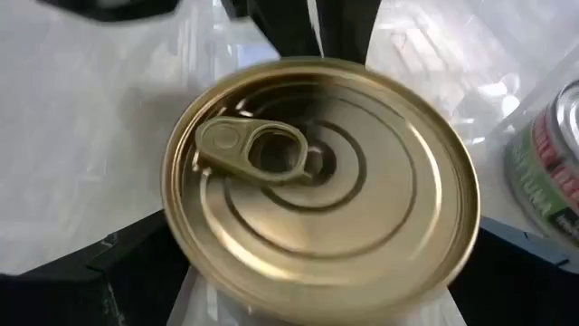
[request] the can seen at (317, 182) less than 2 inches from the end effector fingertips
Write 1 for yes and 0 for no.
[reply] 1
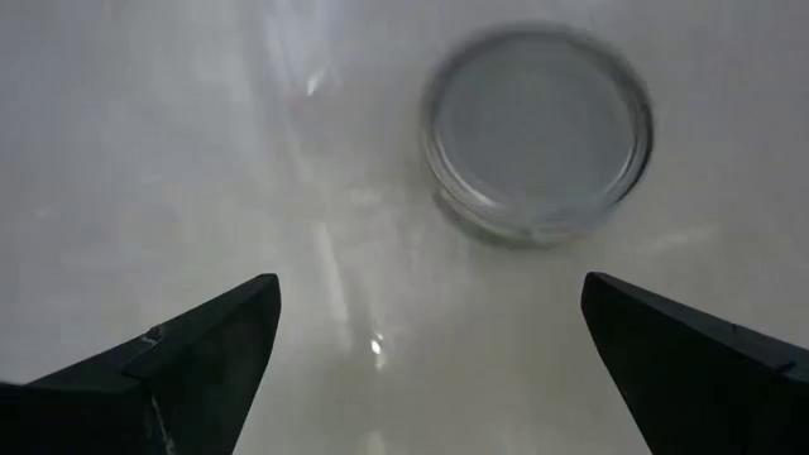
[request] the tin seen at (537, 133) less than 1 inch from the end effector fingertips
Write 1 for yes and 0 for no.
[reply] 0
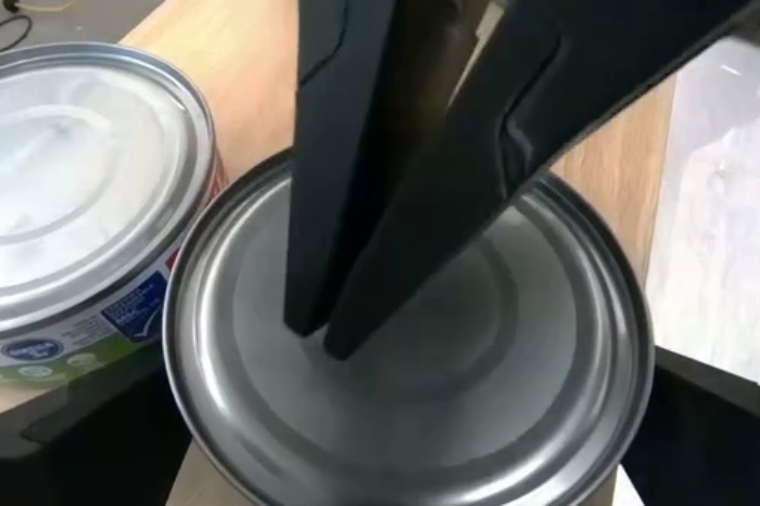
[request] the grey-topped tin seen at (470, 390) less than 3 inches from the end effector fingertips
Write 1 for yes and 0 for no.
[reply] 1
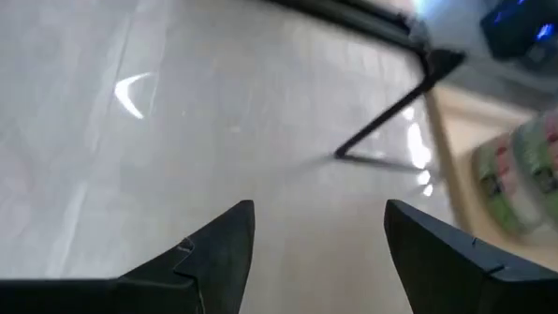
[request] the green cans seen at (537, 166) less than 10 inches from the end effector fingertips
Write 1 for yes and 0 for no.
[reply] 1
